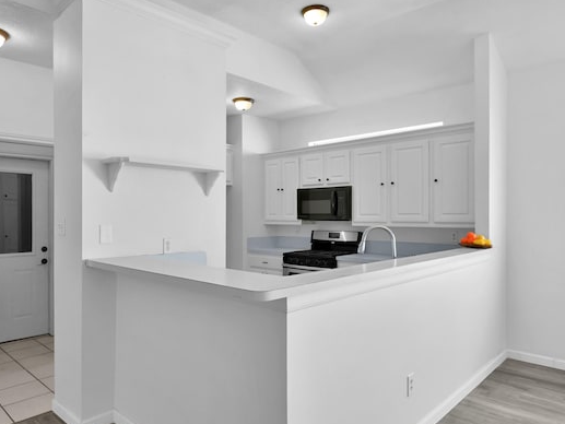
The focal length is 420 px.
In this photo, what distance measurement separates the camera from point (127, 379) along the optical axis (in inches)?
98.6

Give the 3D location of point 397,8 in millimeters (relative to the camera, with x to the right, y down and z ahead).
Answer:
(895, -1593, 3353)

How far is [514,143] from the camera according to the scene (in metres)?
4.00

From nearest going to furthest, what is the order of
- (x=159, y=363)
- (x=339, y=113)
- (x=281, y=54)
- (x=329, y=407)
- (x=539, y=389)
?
1. (x=329, y=407)
2. (x=159, y=363)
3. (x=539, y=389)
4. (x=281, y=54)
5. (x=339, y=113)

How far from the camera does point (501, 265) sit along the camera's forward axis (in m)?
3.84

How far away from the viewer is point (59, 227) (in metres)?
2.78

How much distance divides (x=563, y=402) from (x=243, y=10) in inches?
146

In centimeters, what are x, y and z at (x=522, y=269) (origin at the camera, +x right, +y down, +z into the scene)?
(222, 53, 396)

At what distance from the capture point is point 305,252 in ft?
15.8

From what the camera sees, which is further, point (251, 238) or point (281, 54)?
point (251, 238)

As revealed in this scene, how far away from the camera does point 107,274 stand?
2.61 m

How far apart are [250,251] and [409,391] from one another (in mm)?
3277

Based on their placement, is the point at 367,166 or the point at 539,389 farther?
the point at 367,166

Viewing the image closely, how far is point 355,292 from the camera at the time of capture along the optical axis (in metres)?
1.92

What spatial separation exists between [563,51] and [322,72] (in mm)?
2164

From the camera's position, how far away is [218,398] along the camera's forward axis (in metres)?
1.88

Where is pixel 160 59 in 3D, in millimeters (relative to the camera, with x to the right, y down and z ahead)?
(-881, -1094, 3012)

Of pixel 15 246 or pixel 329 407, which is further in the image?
pixel 15 246

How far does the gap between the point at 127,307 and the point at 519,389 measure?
290 cm

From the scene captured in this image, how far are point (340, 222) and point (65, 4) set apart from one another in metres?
3.53

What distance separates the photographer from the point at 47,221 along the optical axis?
466 cm

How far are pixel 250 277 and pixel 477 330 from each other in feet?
7.40

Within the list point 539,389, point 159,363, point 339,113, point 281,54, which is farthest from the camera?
point 339,113
